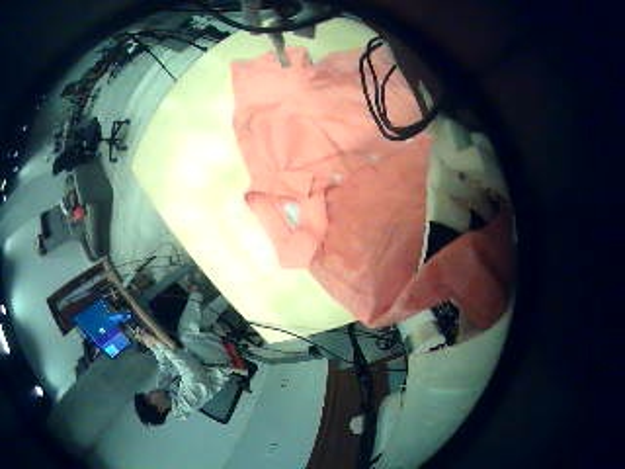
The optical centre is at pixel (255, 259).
Measure how far the surface at [280, 190] and the surface at [282, 184] are from each other. Reply in plain English.
Answer: approx 1.1 centimeters
Which has the lower depth value, the surface at [286, 284] or the surface at [141, 223]? Reply in plain English.
Answer: The surface at [286, 284] is the nearer one.
which is deeper the surface at [280, 190] or the surface at [180, 186]
Reply in plain English.
Answer: That's the surface at [180, 186].
Next: the surface at [254, 317] or the surface at [282, 184], which is closer to the camera? Reply in plain English.
Answer: The surface at [282, 184], by the look of it.
How far away from the viewer does the surface at [354, 266] sit? Reply in plain English.
Answer: 18.7 centimeters from the camera.
